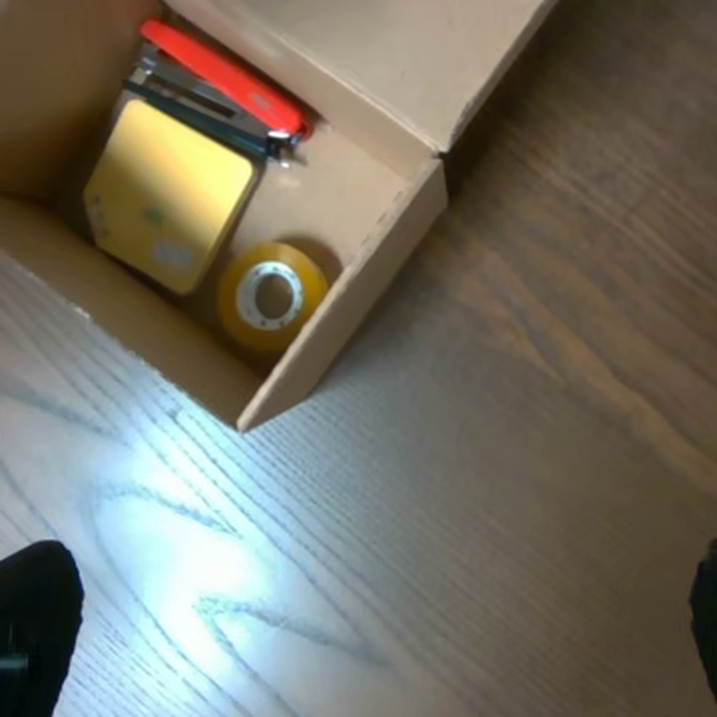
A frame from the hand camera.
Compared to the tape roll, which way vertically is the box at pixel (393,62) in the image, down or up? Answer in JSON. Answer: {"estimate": "up"}
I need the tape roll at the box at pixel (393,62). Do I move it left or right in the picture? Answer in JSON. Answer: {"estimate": "right"}
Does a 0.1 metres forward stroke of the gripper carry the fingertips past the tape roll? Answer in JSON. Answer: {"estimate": false}
